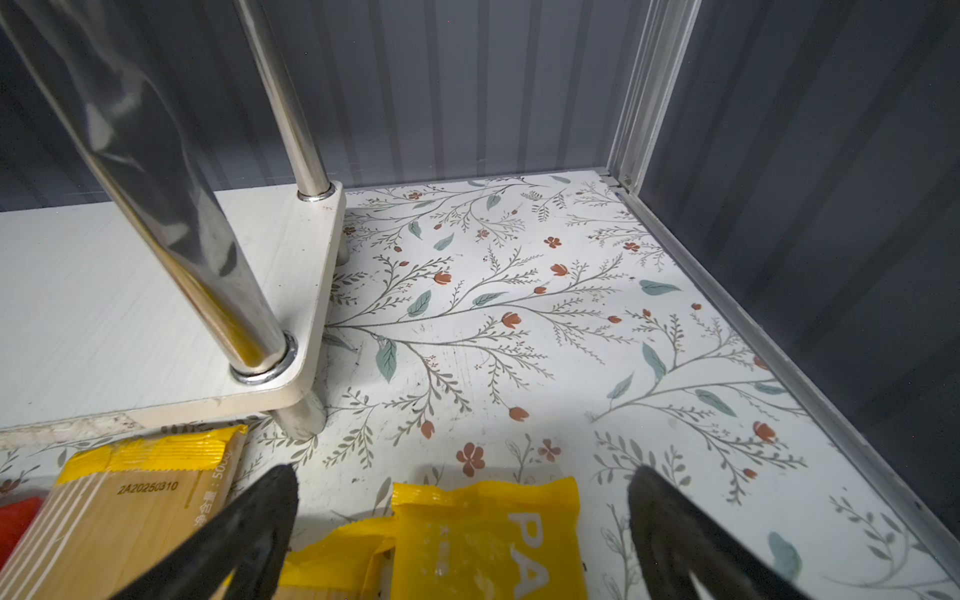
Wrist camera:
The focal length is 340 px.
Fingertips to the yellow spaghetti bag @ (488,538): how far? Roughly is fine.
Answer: 7 cm.
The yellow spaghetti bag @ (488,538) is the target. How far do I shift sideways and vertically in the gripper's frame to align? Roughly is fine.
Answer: Right: 1 cm, down: 7 cm.
